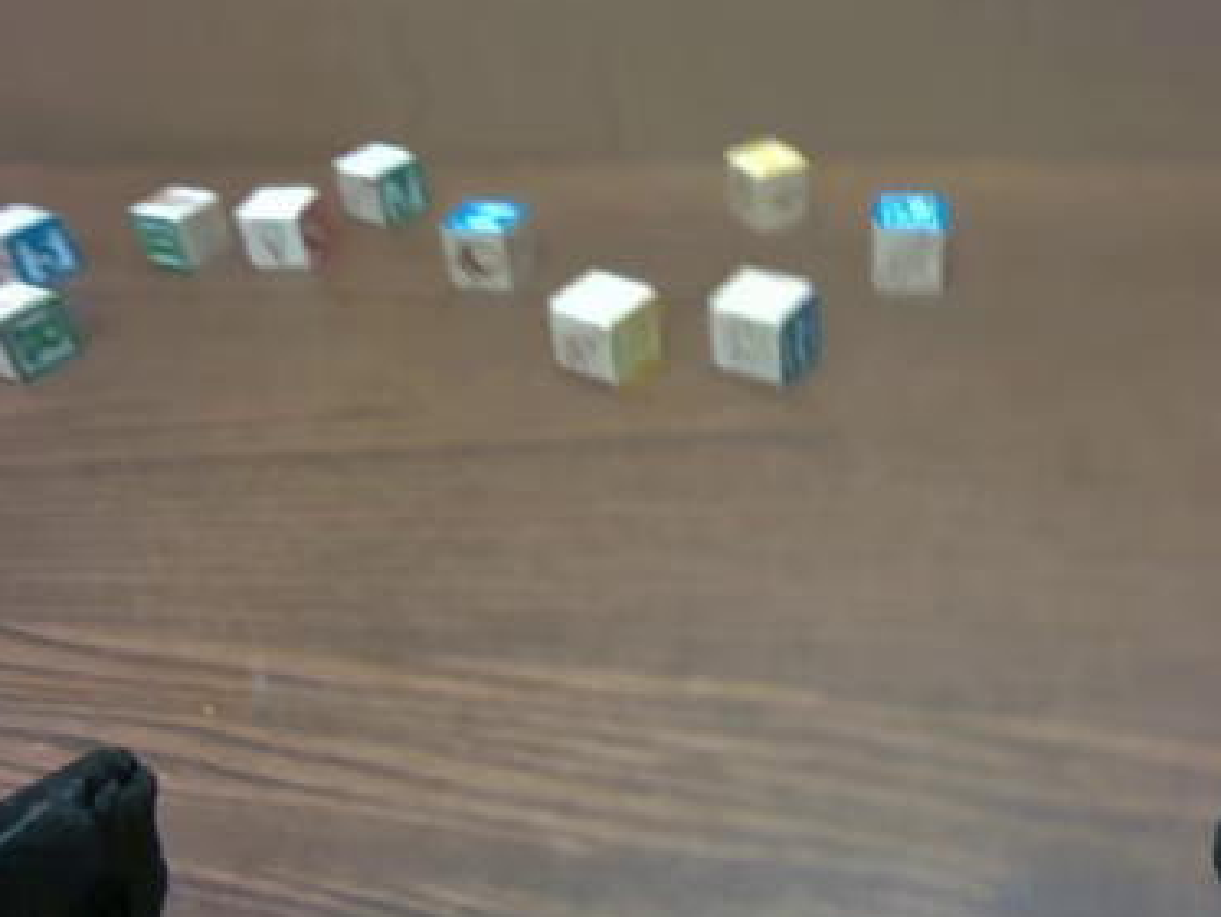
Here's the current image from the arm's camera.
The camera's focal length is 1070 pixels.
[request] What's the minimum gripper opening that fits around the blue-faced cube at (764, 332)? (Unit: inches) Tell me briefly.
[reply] Close to 1.6 in.
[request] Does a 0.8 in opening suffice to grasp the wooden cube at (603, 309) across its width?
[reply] no
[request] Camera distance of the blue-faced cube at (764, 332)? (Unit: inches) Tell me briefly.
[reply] 15.7 in from the camera.
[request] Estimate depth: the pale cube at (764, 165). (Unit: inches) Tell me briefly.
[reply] It's about 19.5 in away.
